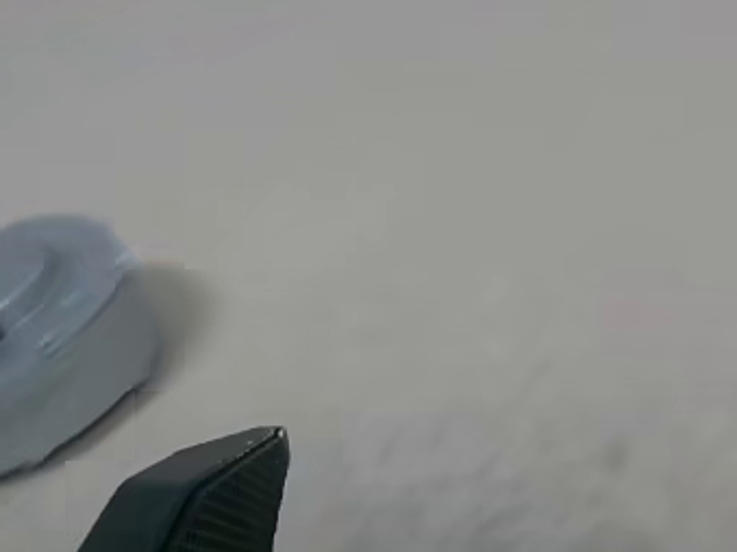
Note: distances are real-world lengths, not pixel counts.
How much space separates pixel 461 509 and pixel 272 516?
89mm

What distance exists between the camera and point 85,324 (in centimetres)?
21.8

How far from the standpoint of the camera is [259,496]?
0.094 m

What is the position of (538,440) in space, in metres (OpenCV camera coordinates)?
(0.038, 0.037, 0.188)

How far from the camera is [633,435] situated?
7.14 inches

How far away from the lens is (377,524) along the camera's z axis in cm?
18.2

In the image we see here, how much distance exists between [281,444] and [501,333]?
128 millimetres

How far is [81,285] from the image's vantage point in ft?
0.739

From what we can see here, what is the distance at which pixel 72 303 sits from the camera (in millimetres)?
222

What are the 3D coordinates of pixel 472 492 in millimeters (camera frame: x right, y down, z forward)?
(23, 47, 181)

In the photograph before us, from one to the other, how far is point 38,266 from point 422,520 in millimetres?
116

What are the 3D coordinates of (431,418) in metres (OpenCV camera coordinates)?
(0.015, 0.034, 0.203)

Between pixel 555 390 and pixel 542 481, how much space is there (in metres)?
0.027

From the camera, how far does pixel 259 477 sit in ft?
0.308

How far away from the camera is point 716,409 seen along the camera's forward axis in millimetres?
180

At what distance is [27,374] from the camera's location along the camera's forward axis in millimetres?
211
